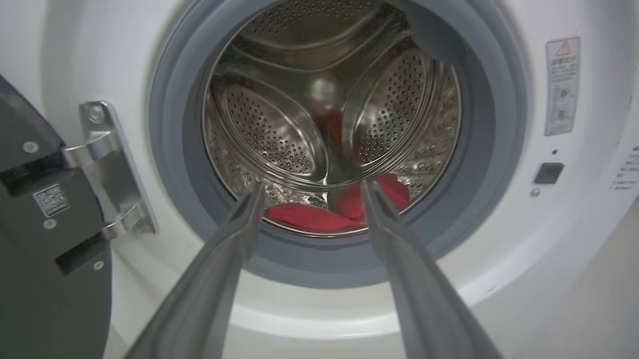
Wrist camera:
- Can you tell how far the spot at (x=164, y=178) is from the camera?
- 23.9 cm
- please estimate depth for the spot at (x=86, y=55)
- 18.5 cm
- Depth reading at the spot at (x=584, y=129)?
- 20.9 cm
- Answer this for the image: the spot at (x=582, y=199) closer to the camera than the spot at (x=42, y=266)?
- No
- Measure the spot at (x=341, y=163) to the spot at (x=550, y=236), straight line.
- 46.1 cm
